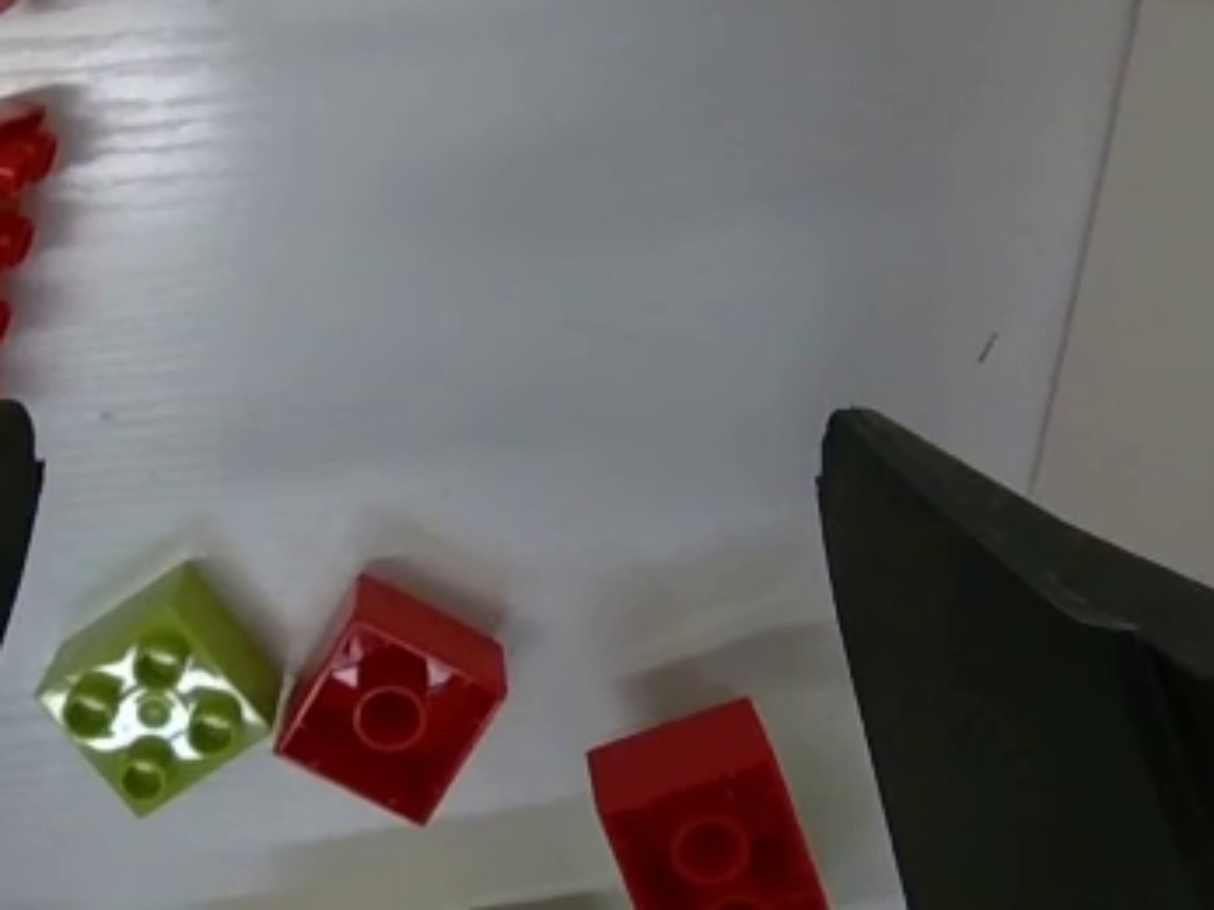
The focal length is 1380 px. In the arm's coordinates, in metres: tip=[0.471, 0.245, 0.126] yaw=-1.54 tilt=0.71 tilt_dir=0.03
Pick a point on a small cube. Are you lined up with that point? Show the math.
Small cube: pixel (159, 691)
Going straight down, the gripper lands at: (448, 274)
Error right in the image ≈ -0.051 m
Error up in the image ≈ -0.073 m
Image right, in the arm's axes = (cos(yaw), sin(yaw)) = (cos(-1.54), sin(-1.54)) = (0.031, -1.000)
Image up, in the arm's axes = (-sin(yaw), cos(yaw)) = (1.000, 0.031)
Move = error right · image right + error up · image up = -0.051 · (0.031, -1.000) + (-0.073) · (1.000, 0.031) = (-0.075, 0.049) m
New position = tip + move = (0.471, 0.245) + (-0.075, 0.049) = (0.396, 0.294) m
Length of the move = √((-0.075)² + 0.049²) = 0.090 m
Lined up (within 0.02 m)? 0.090 ≥ 0.02, so no
